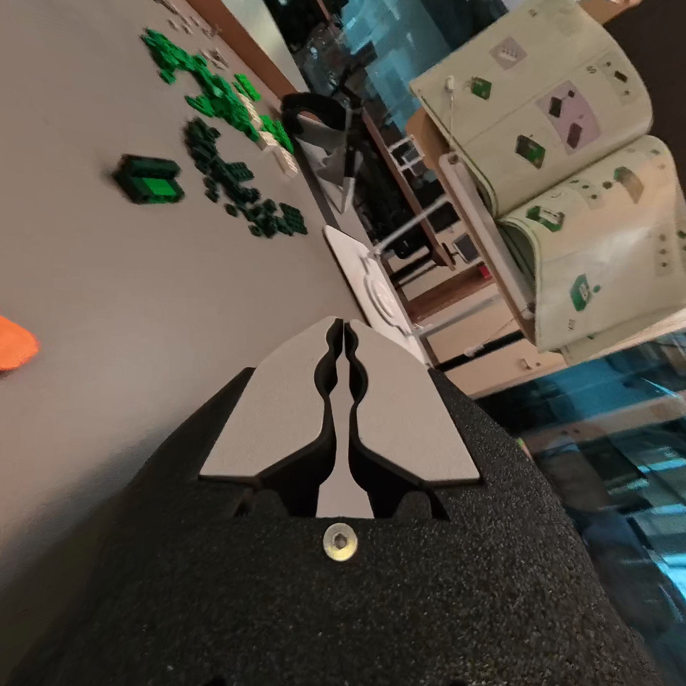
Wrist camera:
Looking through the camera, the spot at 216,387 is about 142mm away.
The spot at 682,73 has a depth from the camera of 295mm.
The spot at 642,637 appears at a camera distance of 2230mm.
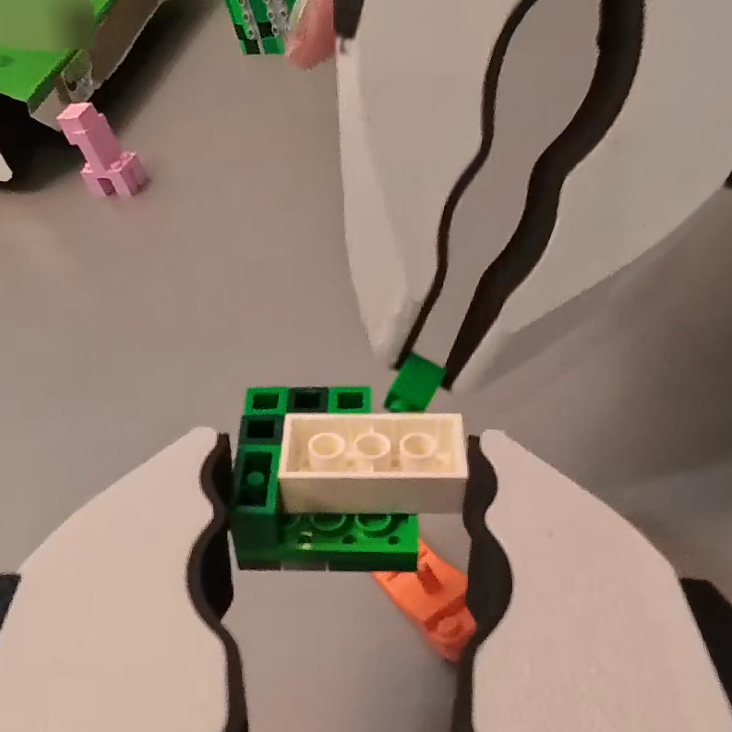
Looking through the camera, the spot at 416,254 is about 132mm away.
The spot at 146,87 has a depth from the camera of 468mm.
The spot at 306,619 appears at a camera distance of 181mm.
